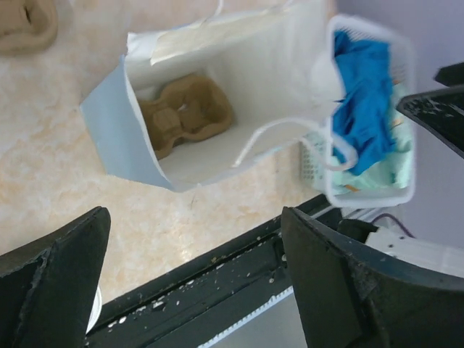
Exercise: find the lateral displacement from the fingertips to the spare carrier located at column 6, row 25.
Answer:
Left by 0.24 meters
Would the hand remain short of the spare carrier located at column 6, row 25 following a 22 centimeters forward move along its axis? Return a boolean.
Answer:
True
